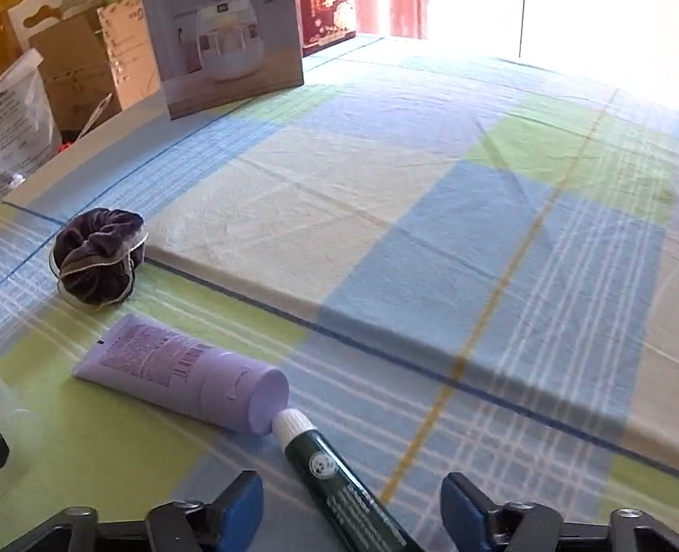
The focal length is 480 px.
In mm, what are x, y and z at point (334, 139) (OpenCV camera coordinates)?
(-3, -101, 359)

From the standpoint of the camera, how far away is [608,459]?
0.160 meters

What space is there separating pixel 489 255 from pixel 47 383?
231 mm

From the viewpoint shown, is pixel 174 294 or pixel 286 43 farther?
pixel 286 43

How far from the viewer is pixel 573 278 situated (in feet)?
0.764

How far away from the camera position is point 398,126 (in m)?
0.371

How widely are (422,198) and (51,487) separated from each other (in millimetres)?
246

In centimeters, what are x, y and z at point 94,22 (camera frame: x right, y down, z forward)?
(-54.0, -60.1, 92.8)

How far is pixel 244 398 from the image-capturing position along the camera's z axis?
168 millimetres

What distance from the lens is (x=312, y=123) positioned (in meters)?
0.386

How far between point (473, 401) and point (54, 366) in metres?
0.199

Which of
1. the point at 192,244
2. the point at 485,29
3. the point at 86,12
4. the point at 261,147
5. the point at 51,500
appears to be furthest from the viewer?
the point at 485,29

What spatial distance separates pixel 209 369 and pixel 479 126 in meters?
0.288

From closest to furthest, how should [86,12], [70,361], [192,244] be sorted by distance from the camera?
1. [70,361]
2. [192,244]
3. [86,12]

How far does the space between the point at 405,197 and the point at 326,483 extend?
0.613 ft

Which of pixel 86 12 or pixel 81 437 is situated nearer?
pixel 81 437

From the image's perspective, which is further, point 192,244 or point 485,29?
point 485,29

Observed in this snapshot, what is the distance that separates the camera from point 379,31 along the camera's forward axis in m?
1.384

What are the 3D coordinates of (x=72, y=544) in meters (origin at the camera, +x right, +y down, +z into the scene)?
(-0.047, 0.044, 0.068)

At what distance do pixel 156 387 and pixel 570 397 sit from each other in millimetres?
166

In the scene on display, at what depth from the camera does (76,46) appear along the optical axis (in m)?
0.981

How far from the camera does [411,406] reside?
186 mm

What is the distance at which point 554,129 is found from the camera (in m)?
0.363
